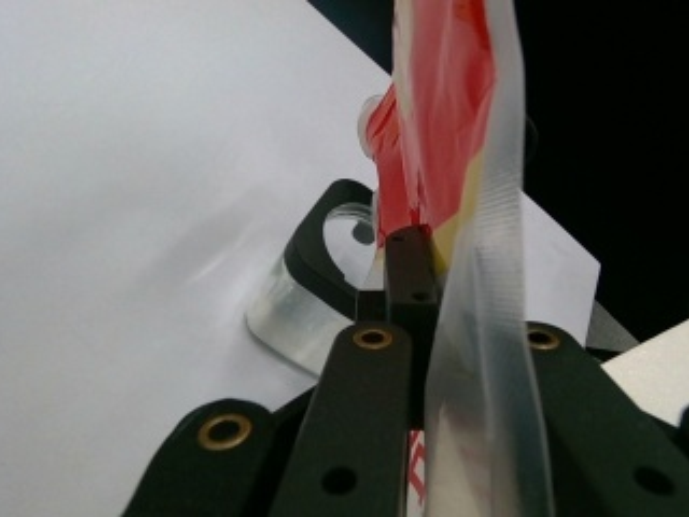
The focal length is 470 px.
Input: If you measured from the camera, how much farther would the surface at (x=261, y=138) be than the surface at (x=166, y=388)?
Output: 0.130 metres
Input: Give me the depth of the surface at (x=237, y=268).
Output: 0.295 metres
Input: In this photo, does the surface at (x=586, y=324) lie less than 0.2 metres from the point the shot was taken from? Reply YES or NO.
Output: NO
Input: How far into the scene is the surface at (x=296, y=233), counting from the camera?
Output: 0.221 metres
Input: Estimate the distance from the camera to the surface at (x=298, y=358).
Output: 0.264 metres
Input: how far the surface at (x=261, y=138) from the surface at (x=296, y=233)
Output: 0.173 metres
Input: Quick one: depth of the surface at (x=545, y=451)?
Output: 0.060 metres
